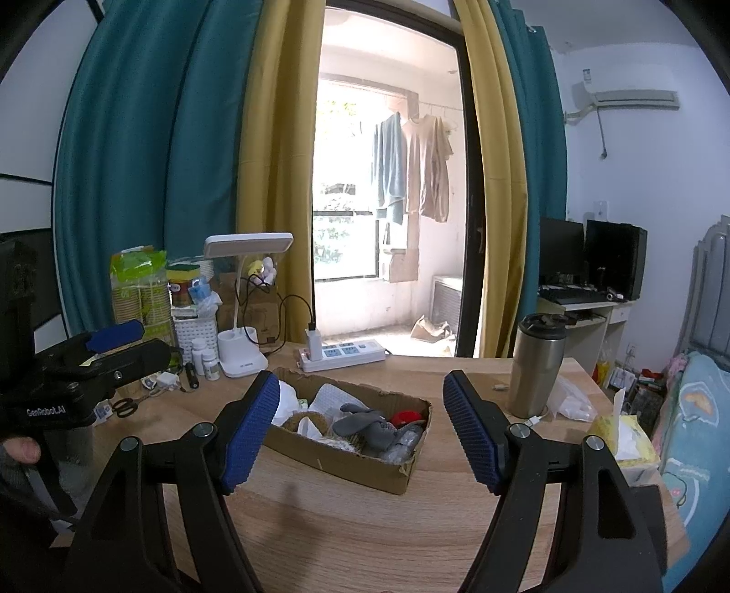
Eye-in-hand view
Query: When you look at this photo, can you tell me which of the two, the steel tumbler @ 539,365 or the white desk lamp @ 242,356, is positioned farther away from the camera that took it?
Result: the white desk lamp
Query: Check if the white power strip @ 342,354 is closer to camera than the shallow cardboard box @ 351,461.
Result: no
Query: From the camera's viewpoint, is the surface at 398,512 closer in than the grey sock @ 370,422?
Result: yes
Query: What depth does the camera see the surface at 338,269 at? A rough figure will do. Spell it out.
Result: two hundred sixty centimetres
